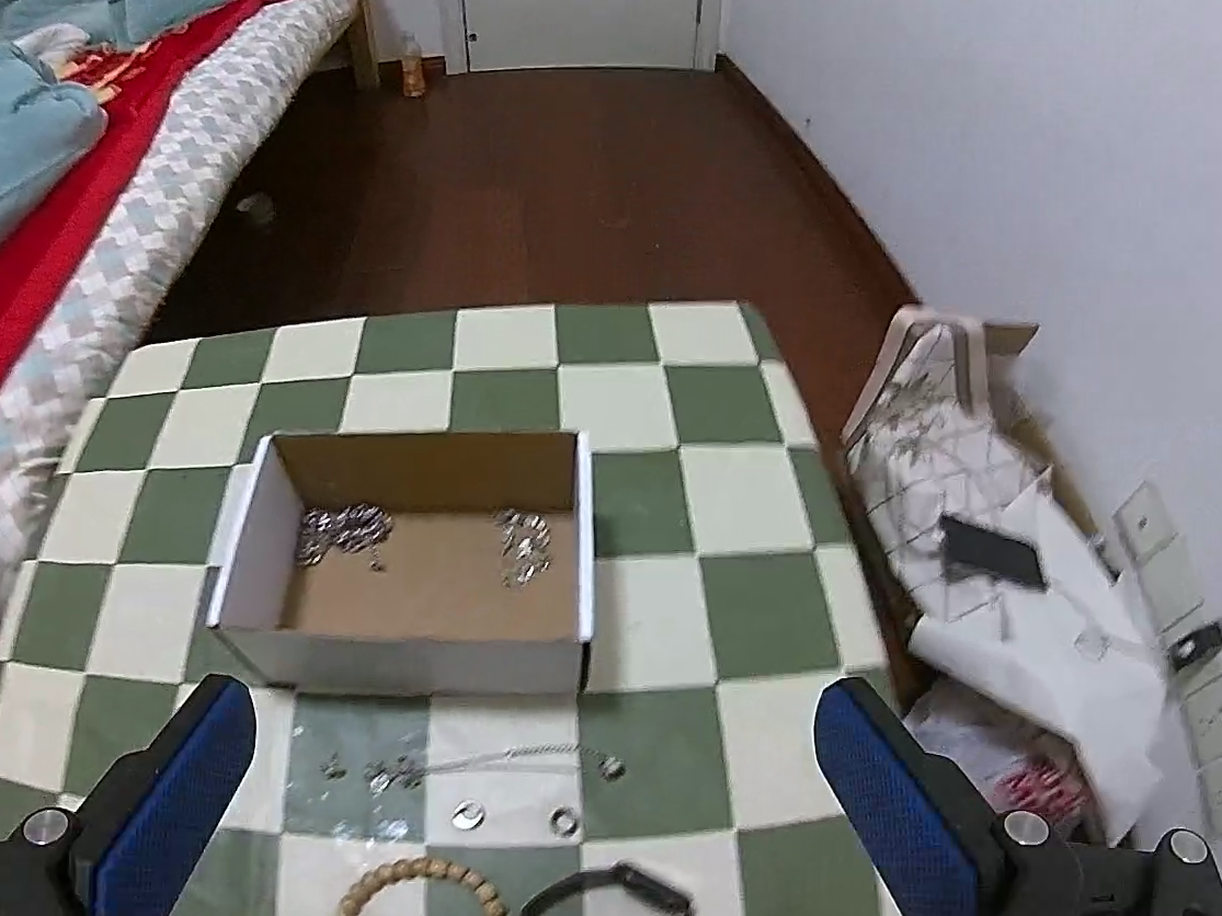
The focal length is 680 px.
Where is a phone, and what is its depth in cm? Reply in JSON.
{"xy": [973, 547], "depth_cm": 63.2}
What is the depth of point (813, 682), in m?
0.33
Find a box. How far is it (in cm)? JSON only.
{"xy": [401, 645], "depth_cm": 28.9}
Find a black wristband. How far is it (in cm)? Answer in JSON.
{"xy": [675, 903], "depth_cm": 26.4}
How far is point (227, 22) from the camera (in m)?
1.10
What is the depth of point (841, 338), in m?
1.15
